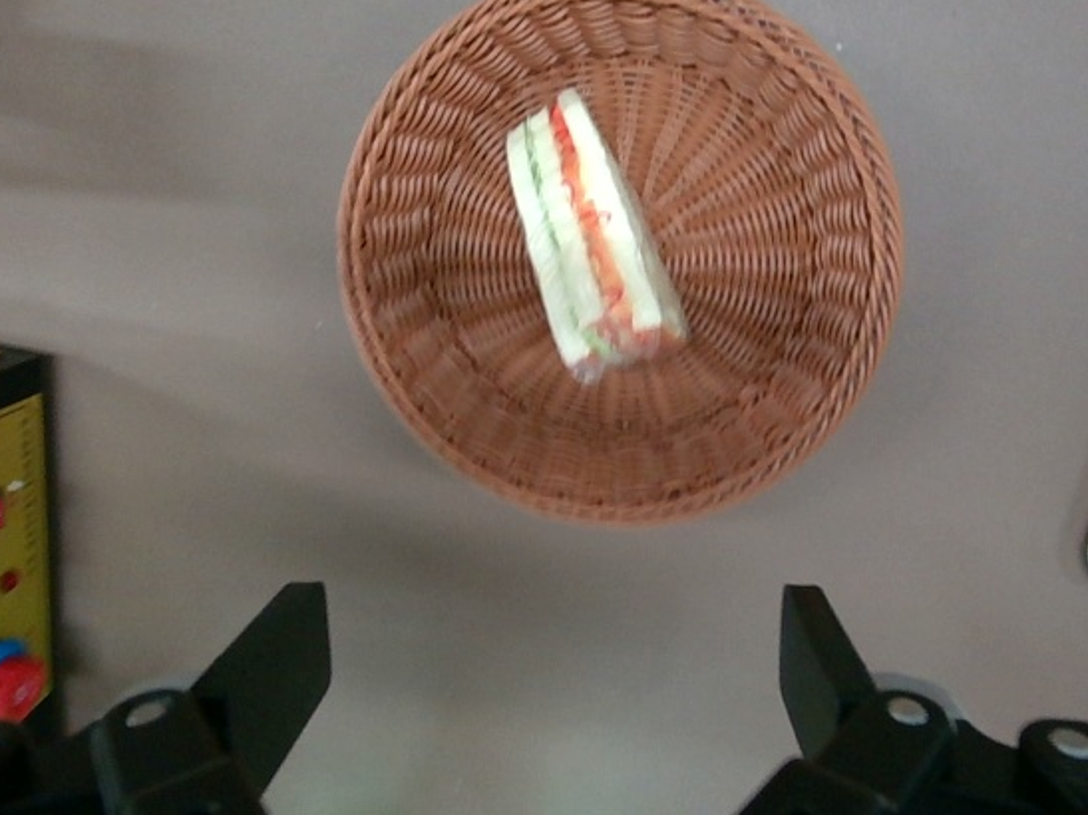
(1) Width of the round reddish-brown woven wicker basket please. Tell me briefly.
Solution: Close to 0.288 metres.
